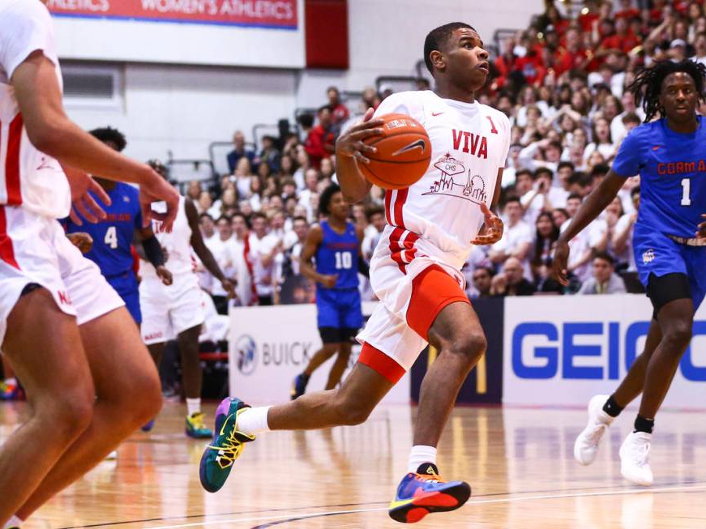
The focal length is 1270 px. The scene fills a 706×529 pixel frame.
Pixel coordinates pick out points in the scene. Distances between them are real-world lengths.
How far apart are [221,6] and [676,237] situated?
19123 mm

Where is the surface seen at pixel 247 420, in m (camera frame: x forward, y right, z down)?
(5.86, -0.49, 0.72)

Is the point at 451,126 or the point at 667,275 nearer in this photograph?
the point at 451,126

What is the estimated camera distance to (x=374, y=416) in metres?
12.2

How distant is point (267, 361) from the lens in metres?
15.4

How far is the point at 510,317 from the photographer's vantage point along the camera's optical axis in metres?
13.1

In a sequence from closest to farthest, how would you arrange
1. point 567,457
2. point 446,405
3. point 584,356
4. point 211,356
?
point 446,405 < point 567,457 < point 584,356 < point 211,356

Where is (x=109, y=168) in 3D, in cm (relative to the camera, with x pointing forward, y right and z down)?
(357, -69, -27)

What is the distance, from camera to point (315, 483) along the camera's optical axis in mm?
6736

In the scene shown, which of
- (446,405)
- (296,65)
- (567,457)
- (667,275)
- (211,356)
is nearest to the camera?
(446,405)

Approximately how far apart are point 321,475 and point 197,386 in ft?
11.0

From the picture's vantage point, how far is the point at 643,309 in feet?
39.2

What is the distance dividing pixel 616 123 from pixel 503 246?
2148 mm

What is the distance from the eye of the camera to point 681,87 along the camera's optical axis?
6896mm

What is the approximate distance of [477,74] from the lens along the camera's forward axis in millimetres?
5509

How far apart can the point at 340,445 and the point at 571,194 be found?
538cm

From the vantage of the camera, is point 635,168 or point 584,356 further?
point 584,356

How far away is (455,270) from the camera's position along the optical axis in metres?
5.33

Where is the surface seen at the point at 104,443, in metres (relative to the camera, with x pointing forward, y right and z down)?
(3.86, -0.76, 0.55)

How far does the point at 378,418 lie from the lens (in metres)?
12.0

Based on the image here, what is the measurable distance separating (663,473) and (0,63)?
4599 millimetres

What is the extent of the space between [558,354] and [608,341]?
25.1 inches

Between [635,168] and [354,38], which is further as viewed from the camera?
[354,38]
